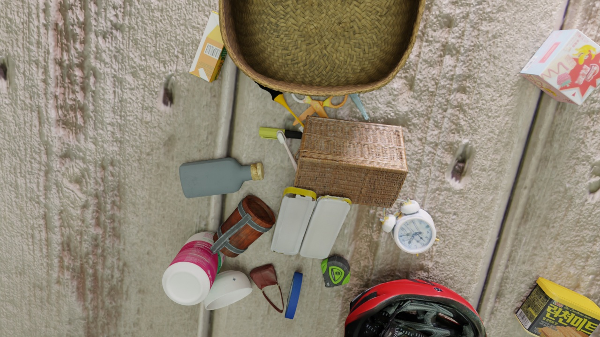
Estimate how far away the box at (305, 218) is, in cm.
83.5
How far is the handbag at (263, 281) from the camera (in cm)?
93.6
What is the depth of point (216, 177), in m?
0.835
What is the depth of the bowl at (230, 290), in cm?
90.1
